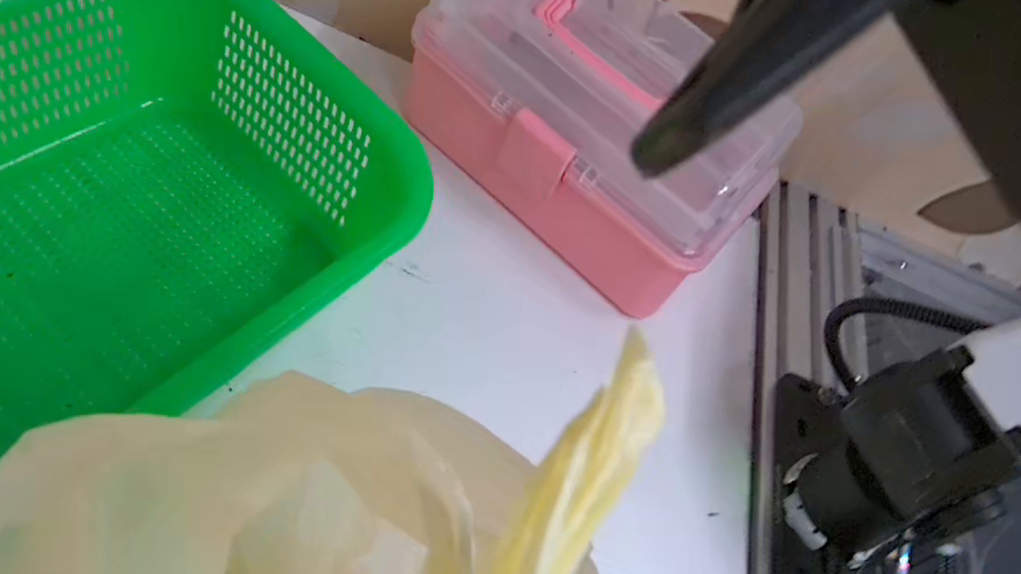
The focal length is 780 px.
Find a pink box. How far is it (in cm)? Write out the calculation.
Location: (553, 50)
Edges: (504, 203), (670, 8)
Size in the image = sqrt((670 - 504)**2 + (203 - 8)**2) = 256 px
Physical size ~ 17.5 cm
Distance from the camera = focal length * physical size / size in the image = 780 * 17.5 / 256 = 53.3 cm
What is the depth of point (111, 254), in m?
0.485
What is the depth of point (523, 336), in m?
0.540
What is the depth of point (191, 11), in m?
0.513
